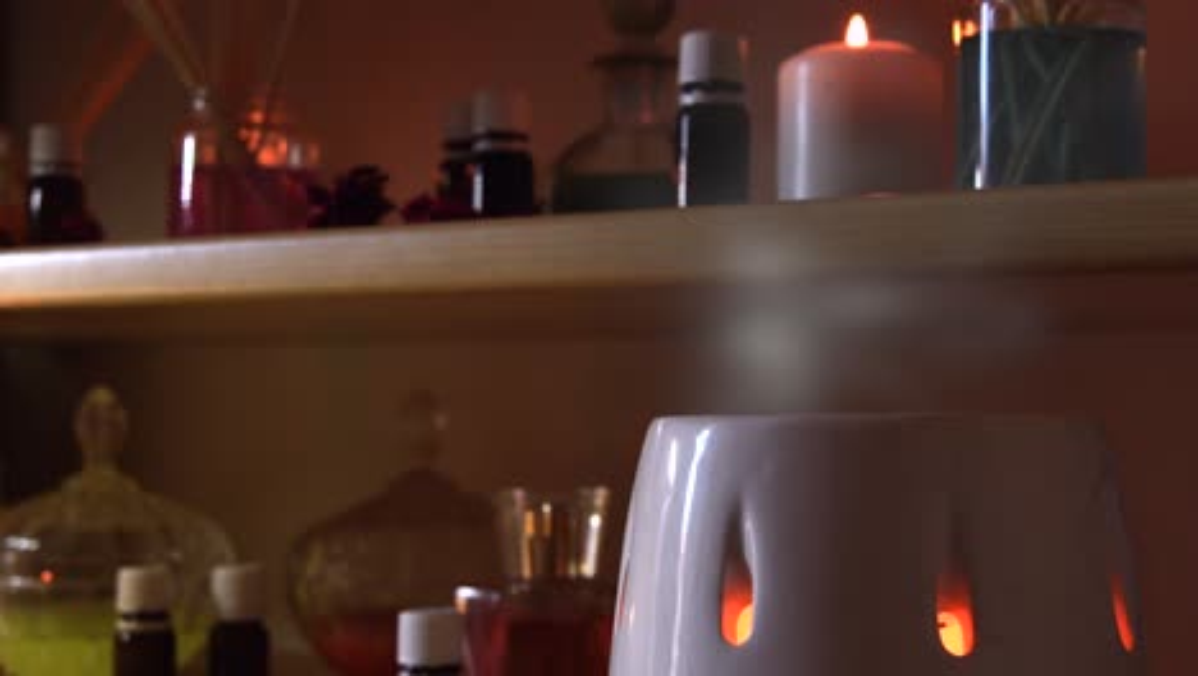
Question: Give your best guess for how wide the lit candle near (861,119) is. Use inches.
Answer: I'd estimate 2.7 in.

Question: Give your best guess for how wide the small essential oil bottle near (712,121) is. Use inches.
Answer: I'd estimate 1.1 in.

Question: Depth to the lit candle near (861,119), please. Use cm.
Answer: The camera is 111.3 cm from the lit candle near (861,119).

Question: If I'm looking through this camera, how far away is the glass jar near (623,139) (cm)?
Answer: Around 124.6 cm.

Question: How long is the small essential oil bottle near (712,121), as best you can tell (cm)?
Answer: Best guess, 7.0 cm.

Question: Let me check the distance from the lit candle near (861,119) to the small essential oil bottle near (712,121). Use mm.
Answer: Straight line: 71 mm.

